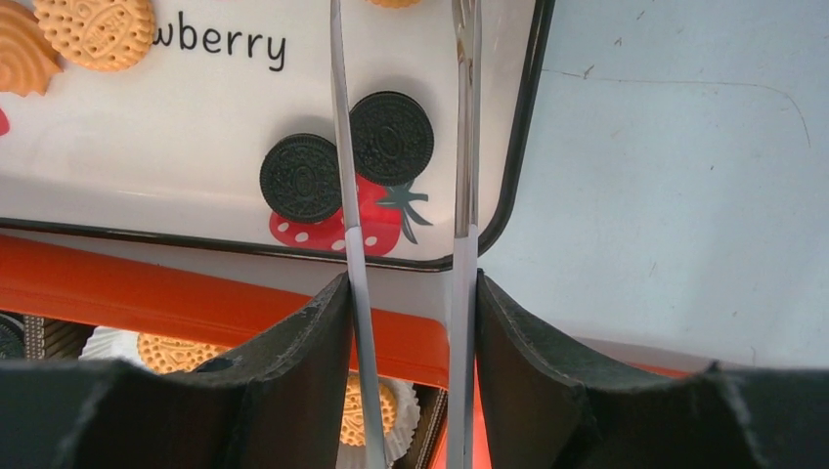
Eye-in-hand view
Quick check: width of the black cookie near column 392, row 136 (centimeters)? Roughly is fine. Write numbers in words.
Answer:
four centimetres
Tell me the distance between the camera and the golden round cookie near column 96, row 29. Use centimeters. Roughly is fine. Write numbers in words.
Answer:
nineteen centimetres
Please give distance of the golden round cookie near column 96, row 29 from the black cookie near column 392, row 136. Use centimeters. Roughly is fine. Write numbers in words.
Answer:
fourteen centimetres
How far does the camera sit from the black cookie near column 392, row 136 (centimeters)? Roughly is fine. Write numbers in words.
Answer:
twenty-one centimetres
